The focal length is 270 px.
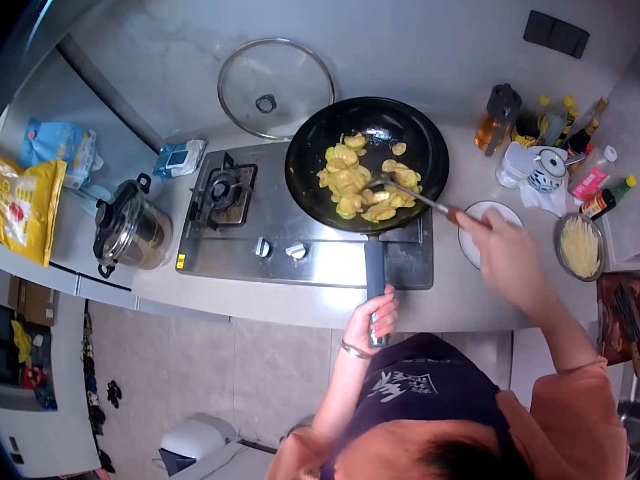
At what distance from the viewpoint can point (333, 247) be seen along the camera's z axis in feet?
2.063

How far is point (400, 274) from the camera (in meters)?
0.561

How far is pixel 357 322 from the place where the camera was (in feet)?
1.266

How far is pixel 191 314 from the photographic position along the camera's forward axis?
1627 mm

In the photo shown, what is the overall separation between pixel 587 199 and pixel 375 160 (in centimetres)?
64.4

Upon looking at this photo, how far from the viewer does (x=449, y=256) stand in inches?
22.36

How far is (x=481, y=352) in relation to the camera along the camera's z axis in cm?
128.4

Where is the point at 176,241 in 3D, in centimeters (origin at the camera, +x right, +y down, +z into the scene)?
(-46.4, 0.2, 77.1)

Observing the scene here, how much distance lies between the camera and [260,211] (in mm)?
719

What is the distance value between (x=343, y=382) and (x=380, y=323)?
0.383ft

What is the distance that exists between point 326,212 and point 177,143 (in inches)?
28.75

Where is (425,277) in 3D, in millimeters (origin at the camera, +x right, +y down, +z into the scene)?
(231, 83, 555)

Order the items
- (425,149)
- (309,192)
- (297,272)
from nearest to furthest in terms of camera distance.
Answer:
(425,149) < (309,192) < (297,272)

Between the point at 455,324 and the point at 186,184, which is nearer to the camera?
the point at 455,324

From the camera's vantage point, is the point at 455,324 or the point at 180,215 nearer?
the point at 455,324

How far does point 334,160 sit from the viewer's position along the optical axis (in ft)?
2.015

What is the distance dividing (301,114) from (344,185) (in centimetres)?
38.3

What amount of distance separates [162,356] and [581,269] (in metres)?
2.337

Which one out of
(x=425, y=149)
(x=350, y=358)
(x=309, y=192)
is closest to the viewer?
(x=350, y=358)

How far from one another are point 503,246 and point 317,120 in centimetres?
48.4

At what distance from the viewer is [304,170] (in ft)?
1.891

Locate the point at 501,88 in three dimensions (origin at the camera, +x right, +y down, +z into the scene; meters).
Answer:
(0.425, -0.380, 0.464)
